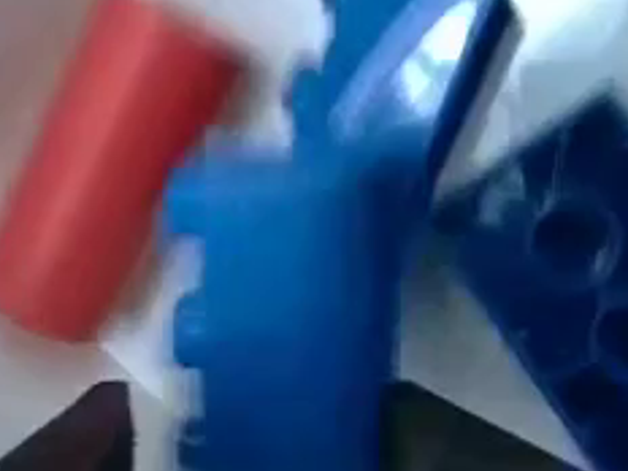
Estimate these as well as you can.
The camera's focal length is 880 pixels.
Where along the depth axis is the point at [4, 185], counting from the camera? 161mm
Give the depth of the red cylinder at [96, 196] relative to the camera. 143mm
What distance is the point at [79, 247] from the camera at? 145mm
What is the Euclidean distance between the long blue block at [299, 429] and the red cylinder at [96, 196]? 58mm
Need depth of the long blue block at [299, 429] from the camera. 108mm
